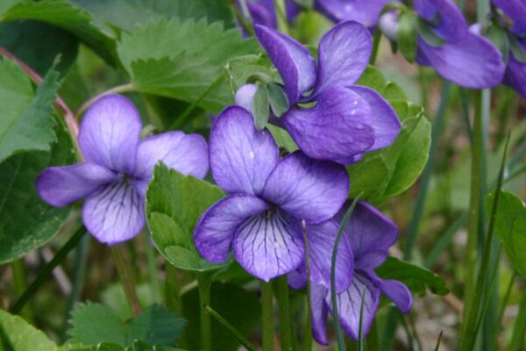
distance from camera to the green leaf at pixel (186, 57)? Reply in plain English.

From the lens, the green leaf at pixel (186, 57) is about 24.6 cm away.

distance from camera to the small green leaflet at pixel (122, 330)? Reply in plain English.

From the lens, the small green leaflet at pixel (122, 330) is about 23.0 cm away.

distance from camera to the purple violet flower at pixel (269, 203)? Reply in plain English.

From the lens, the purple violet flower at pixel (269, 203) is about 21.0 cm away.

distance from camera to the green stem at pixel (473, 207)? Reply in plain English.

From the lens, the green stem at pixel (473, 207) is about 25.9 cm away.

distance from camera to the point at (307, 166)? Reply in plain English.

From the lens, the point at (307, 166) is about 20.8 cm away.

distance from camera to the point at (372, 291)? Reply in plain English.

From the lens, the point at (372, 291) is about 22.3 cm away.

